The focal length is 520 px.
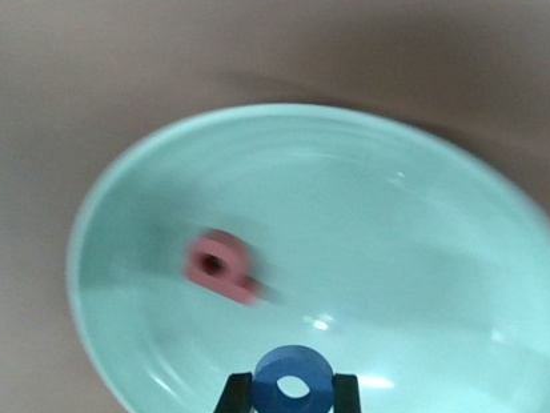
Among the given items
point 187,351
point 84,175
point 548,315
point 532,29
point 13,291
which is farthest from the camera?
point 13,291

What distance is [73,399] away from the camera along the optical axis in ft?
0.969

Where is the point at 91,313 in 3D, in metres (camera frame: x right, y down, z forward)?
(-0.075, 0.044, 0.218)

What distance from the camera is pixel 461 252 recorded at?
0.179m

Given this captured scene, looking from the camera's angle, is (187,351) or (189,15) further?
(187,351)

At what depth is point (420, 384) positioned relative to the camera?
21.3 cm

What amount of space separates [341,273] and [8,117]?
14.5 centimetres

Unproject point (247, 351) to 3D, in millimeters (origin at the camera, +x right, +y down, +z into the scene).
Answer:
(-12, 65, 234)

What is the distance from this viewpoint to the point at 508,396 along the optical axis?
0.198 meters

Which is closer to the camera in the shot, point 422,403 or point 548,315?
point 548,315

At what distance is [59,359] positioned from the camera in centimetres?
28.1

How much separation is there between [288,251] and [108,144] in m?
0.081

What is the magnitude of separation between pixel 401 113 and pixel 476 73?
26 millimetres

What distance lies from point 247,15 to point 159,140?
49 mm

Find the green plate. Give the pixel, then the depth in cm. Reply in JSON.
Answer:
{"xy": [454, 269], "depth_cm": 18.3}

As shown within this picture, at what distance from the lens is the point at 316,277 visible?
0.668 ft

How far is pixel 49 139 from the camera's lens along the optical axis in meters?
0.213

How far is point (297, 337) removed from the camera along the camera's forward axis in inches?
8.71
